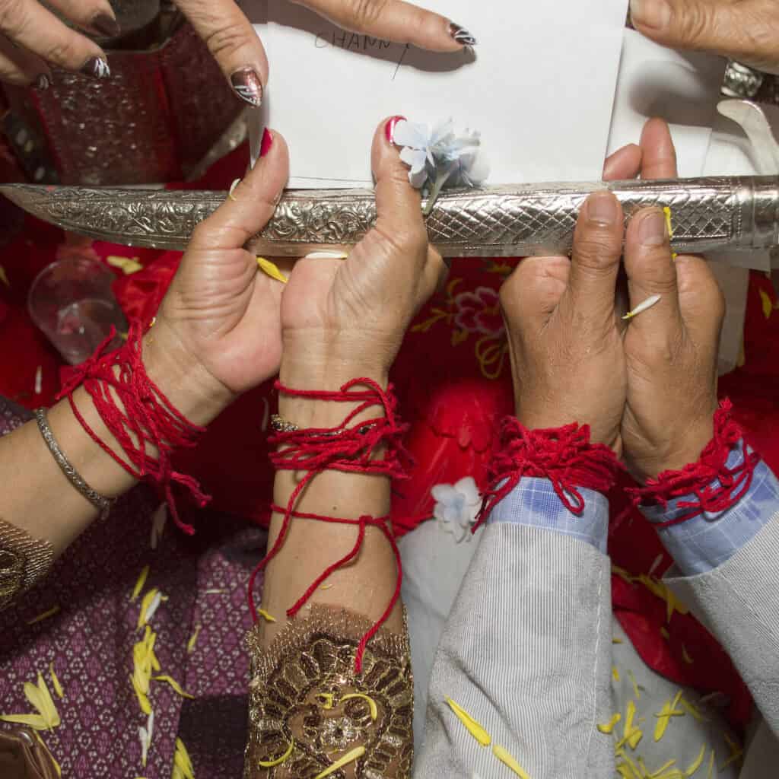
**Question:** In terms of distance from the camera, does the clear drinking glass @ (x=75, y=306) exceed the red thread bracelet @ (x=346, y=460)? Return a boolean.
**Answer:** true

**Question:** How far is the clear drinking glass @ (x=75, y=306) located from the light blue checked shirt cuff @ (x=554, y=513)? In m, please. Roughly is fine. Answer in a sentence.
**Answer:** Going straight from the clear drinking glass @ (x=75, y=306) to the light blue checked shirt cuff @ (x=554, y=513) covers 0.44 m.

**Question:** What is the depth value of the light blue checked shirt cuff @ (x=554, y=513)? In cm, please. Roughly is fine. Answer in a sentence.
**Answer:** The light blue checked shirt cuff @ (x=554, y=513) sits 62 cm from the camera.

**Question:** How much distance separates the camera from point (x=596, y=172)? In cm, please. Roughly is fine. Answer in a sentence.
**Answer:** The camera sees point (x=596, y=172) at a depth of 64 cm.

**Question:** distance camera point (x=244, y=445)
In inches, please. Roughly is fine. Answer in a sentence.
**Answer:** The depth of point (x=244, y=445) is 31 in.

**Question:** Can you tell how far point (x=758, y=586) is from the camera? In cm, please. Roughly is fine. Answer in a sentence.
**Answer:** In camera coordinates, point (x=758, y=586) has a depth of 61 cm.

